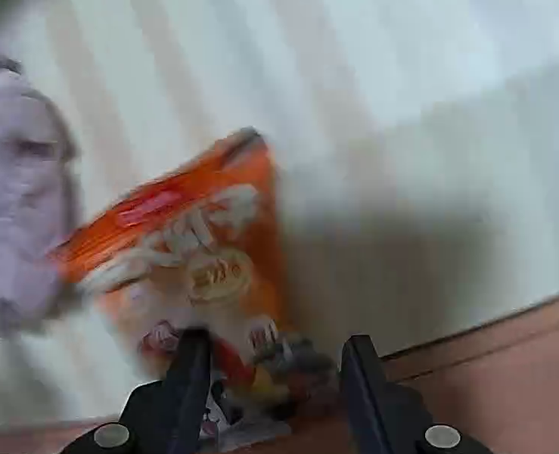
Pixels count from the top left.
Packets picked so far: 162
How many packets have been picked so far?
So far, 162 packets have been picked.

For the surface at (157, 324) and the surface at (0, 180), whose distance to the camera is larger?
The surface at (0, 180).

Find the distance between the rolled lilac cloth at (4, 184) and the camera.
14.7 cm.

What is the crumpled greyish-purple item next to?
The orange packet

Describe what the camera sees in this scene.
A shiny, colourful packet lies on a pale striped surface, with two dark gripper fingers reaching in from the bottom edge. A bunched greyish-purple item sits at the left, and a reddish-brown strip runs along the bottom. The picture is quite blurry.

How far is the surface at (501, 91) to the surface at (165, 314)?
11.2 cm.

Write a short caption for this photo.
A robot gripper reaches toward a bright snack packet on a light striped surface.

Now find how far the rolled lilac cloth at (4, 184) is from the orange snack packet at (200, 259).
8.7 cm.

